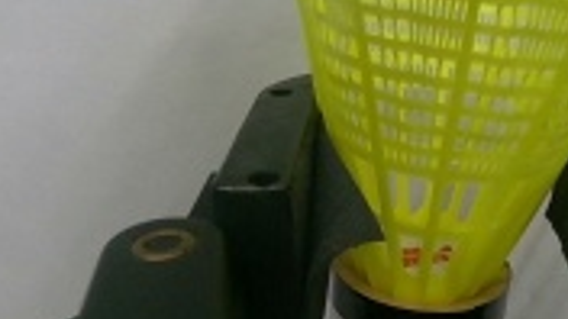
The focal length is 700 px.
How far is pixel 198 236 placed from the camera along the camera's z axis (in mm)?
80

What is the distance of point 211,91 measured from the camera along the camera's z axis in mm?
147

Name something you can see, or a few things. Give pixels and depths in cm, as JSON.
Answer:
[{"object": "yellow shuttlecock", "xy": [459, 66], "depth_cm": 7.1}]

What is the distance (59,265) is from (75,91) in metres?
0.035

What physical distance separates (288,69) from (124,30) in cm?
3.5

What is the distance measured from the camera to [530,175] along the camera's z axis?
80mm

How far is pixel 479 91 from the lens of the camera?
72mm

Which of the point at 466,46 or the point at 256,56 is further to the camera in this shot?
the point at 256,56

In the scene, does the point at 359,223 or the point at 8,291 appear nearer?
the point at 359,223

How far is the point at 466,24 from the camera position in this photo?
6.8 centimetres

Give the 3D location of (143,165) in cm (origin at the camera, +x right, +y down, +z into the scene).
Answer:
(-2.7, 0.1, 14.5)

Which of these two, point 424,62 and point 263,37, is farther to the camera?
point 263,37

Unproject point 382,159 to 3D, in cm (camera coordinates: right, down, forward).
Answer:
(1.2, 0.0, 8.2)

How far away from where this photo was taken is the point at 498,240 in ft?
0.285

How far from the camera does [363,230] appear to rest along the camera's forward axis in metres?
0.085

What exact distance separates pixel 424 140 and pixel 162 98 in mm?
80

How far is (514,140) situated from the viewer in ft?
0.250

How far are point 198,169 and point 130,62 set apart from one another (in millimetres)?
27
